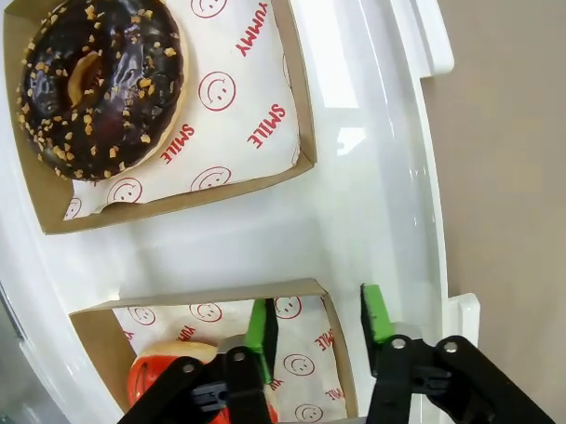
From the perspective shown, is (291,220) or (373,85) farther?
(291,220)

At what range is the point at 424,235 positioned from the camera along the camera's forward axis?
141mm

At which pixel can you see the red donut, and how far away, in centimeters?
(147,372), 16.1 centimeters

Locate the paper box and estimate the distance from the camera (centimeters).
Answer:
[328,330], 16.1 centimeters

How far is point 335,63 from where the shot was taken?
0.132m

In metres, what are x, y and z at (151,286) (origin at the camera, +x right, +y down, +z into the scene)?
(-0.073, 0.041, 0.174)

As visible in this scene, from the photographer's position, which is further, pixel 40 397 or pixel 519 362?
pixel 40 397

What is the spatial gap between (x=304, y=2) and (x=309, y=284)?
0.413ft

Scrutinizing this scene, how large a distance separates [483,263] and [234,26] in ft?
0.550

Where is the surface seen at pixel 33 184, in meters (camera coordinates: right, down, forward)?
(-0.126, -0.014, 0.137)

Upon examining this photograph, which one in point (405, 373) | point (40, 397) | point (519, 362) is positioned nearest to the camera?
point (405, 373)

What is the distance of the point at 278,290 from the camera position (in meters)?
0.150

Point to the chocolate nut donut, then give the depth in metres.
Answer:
(102, 77), 0.115 metres

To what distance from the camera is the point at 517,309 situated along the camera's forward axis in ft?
0.517

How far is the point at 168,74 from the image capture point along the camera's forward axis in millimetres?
119

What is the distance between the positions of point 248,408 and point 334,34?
140mm

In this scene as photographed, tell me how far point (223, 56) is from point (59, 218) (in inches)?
4.49

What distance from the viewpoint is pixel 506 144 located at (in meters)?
0.137

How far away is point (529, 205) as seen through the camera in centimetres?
14.2

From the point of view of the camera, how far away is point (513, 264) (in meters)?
0.151
